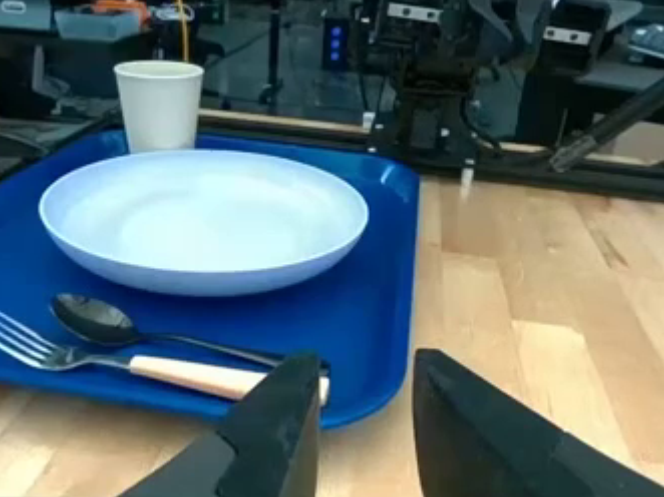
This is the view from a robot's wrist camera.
| the point at [283, 89] depth estimate | 3.65 m. |
| the point at [628, 43] camera distance | 1.28 m. |
| the point at [75, 77] to the point at [313, 195] dist | 2.29 m. |
| sensor-to-point at [400, 345] distance | 0.38 m. |
| the point at [93, 95] depth (from camera) | 2.63 m. |
